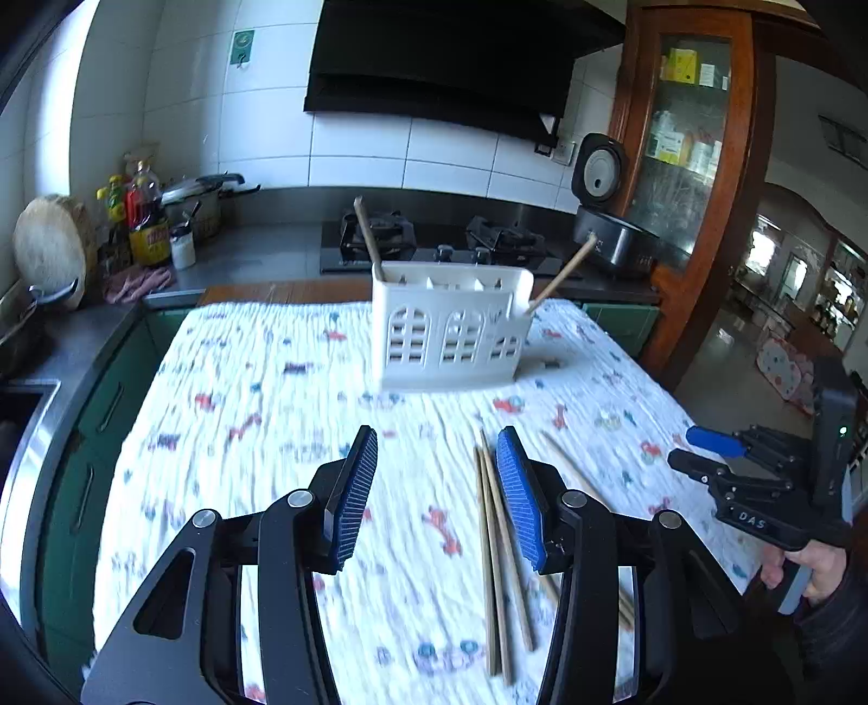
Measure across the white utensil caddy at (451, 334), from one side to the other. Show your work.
True size ≈ 15.4 cm
Edge pixels: (450, 389), (453, 263)
Apparent size = √((453 - 450)² + (389 - 263)²) = 126 px
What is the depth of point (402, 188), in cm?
105.4
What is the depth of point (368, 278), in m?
0.667
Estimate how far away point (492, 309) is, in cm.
36.0
